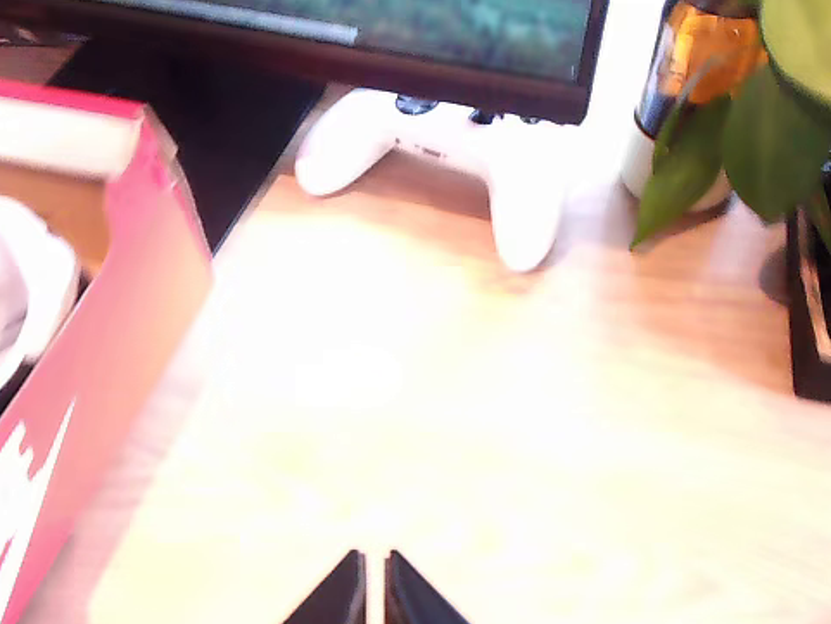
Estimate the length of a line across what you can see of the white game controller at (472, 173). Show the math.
Real span ≈ 14.9 cm
Edge pixels: (321, 116), (562, 208)
Span in the image = sqrt((562 - 321)^2 + (208 - 116)^2) = 258 px
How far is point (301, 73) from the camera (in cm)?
35.3
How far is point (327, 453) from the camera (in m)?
0.372
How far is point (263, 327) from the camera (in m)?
0.419
